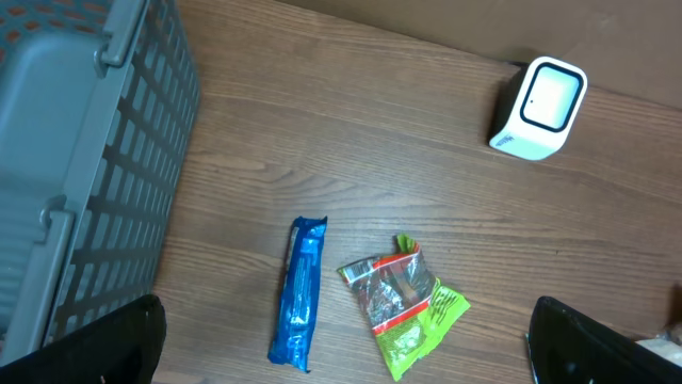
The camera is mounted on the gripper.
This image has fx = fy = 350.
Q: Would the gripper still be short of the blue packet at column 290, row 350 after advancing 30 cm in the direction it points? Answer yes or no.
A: no
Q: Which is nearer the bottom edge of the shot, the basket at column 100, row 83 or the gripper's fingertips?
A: The gripper's fingertips are nearer the bottom of the shot than the basket at column 100, row 83.
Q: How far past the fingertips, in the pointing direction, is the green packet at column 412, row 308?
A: 10.1 in more.
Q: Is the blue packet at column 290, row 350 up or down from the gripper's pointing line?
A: Move down.
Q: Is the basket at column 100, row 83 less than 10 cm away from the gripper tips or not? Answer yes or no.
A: no
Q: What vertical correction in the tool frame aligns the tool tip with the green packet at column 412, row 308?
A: The gripper should go 9.9 in down.
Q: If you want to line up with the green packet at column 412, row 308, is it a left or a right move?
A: Should be right.
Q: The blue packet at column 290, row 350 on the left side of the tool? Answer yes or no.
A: yes
